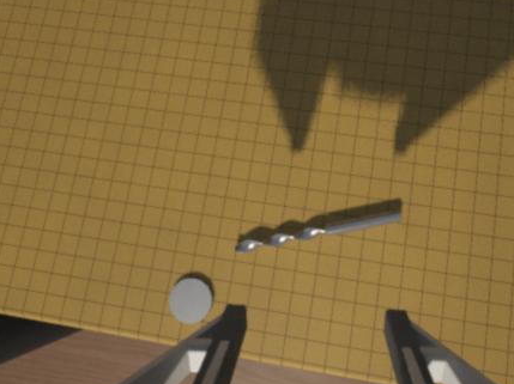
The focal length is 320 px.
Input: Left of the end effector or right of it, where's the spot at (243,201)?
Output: left
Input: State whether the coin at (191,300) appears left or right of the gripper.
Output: left
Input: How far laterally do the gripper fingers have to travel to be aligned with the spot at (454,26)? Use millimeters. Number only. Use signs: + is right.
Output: +61
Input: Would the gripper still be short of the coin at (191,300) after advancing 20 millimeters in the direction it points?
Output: Yes.
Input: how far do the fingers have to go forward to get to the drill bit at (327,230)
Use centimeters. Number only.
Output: 4.7
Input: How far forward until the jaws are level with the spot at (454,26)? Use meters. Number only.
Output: 0.089
